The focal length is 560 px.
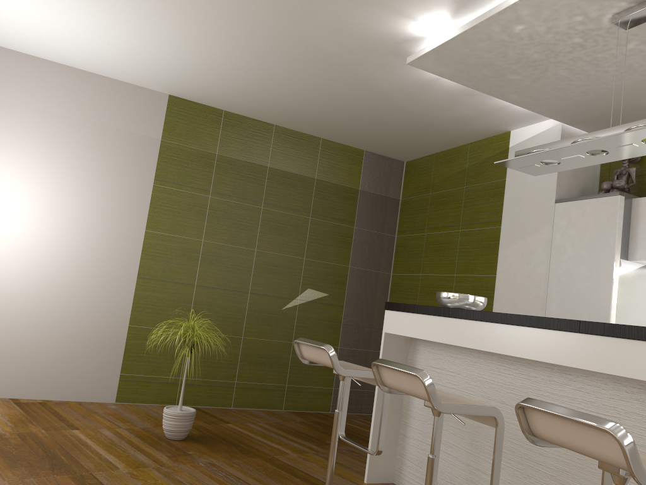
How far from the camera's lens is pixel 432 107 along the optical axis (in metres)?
4.52

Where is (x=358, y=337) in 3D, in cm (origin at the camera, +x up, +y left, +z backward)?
(-99, -37, -585)

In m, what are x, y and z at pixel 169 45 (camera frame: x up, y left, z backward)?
(1.42, 1.11, -4.04)

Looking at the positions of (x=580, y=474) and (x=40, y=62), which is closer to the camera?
(x=580, y=474)

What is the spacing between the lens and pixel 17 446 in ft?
10.8

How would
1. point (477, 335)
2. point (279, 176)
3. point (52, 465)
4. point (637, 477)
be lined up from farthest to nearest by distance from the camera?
point (279, 176), point (52, 465), point (477, 335), point (637, 477)

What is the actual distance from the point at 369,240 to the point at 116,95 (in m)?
2.83

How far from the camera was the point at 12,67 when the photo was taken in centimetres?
452

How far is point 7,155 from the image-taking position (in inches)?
176

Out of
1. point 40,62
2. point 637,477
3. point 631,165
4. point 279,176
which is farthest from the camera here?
point 279,176

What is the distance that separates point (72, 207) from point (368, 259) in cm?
291

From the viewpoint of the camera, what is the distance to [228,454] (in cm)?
370

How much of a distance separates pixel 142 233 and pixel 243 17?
2.24 m

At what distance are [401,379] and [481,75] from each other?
223cm

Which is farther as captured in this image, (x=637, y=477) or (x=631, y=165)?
(x=631, y=165)

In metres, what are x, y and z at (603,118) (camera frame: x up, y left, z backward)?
(0.90, -2.03, -4.06)

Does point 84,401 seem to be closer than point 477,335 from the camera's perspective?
No

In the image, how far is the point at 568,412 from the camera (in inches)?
61.2

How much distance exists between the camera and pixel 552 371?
8.68 feet

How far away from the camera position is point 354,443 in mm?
3237

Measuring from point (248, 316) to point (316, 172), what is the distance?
160 centimetres

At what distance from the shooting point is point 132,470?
312cm

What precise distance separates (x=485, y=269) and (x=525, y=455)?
228 centimetres
